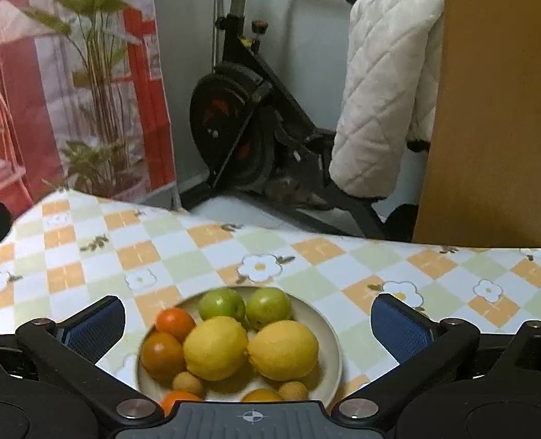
Out of the checked flowered tablecloth near column 164, row 251 and the pale plate near column 329, row 350, which is closer in? pale plate
Which is the more faraway one, the surface at column 211, row 133 or the exercise bike near column 245, row 109? surface at column 211, row 133
what is distance of the surface at column 354, row 369 to the camera
Use cm. Digits only. 35
From the camera, how far is the surface at column 20, row 215 in cm? Digits only. 93
Now determine: the surface at column 235, row 356 or the surface at column 190, row 253, which is farther from the camera? surface at column 190, row 253
camera to the surface at column 183, row 4 distance pls
Use cm. Digits only. 137
